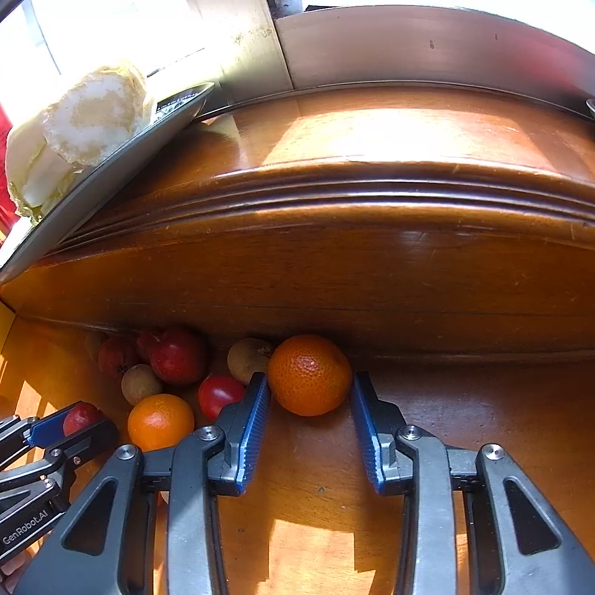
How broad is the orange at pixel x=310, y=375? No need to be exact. 3 centimeters
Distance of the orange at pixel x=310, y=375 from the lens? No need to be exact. 11 centimeters
